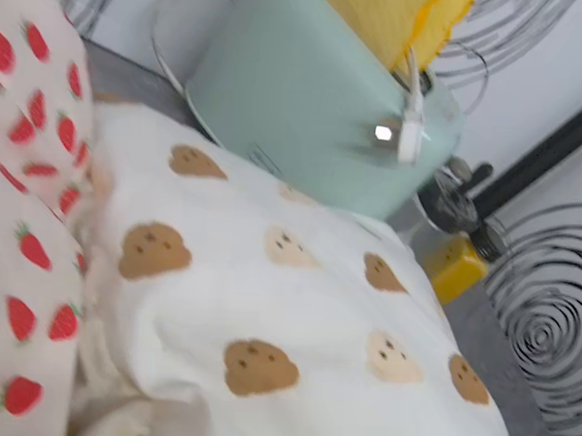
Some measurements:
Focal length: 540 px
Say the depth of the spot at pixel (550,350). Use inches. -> Estimated at 30.4 in.
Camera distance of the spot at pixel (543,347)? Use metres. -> I'd say 0.781 m.
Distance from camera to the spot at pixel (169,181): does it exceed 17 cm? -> yep
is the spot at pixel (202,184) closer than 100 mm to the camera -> nope
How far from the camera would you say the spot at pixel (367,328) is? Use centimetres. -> Roughly 31.5 cm.
